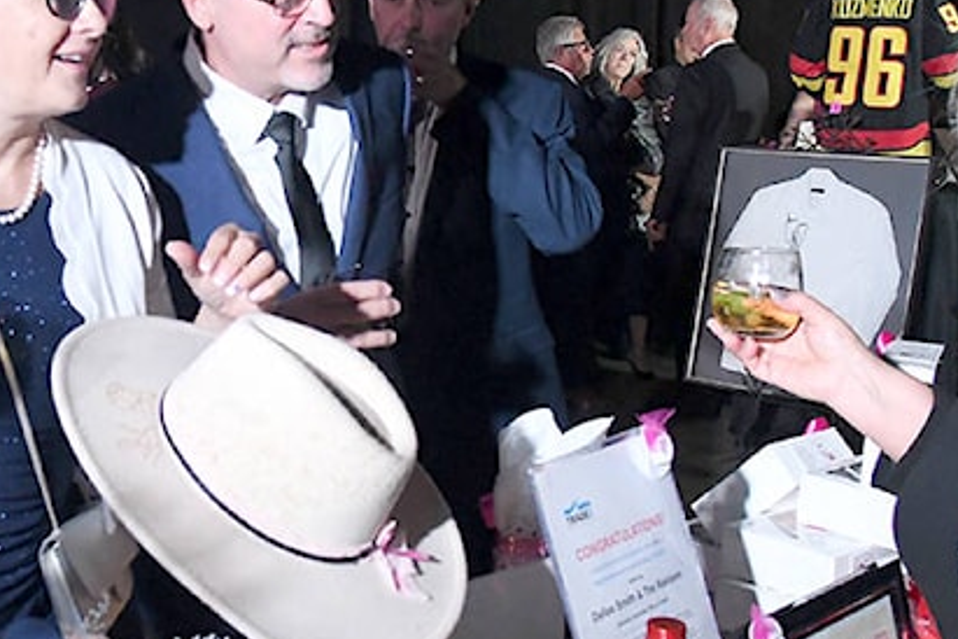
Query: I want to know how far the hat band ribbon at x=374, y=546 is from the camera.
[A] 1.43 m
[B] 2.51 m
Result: A
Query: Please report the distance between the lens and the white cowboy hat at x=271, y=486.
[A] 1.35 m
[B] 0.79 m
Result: A
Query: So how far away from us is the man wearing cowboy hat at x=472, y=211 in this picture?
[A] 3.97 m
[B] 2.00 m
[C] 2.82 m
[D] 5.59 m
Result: C
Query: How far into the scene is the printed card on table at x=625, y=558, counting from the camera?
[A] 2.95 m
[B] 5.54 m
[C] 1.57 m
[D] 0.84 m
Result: C
